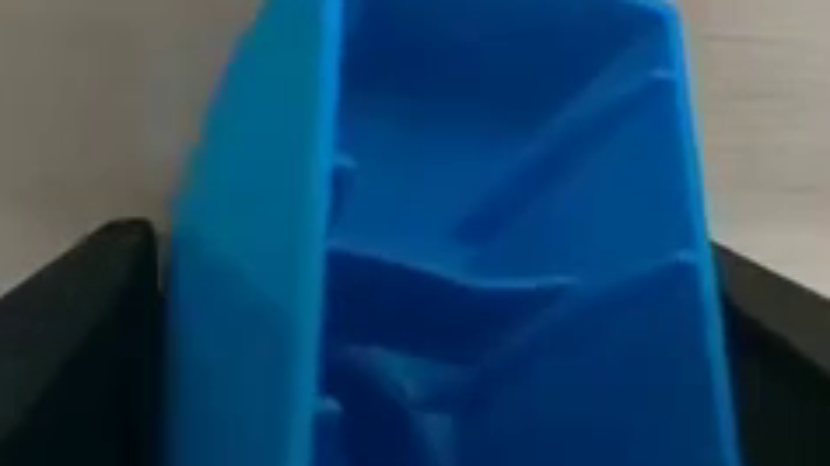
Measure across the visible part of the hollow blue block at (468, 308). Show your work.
Physical span ≈ 4.2 cm
Edges: (173, 308), (716, 308)
Span in the image = 716 - 173 = 543 px
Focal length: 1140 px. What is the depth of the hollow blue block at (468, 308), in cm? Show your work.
Distance from the camera = focal length * physical span / span in the image = 1140 * 4.2 / 543 = 8.8 cm
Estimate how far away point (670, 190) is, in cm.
8.5
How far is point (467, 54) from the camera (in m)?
0.093
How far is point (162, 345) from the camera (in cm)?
9.7
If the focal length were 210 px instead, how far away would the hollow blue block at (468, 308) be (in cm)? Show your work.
Distance from the camera = focal length * physical span / span in the image = 210 * 4.2 / 543 = 1.6 cm
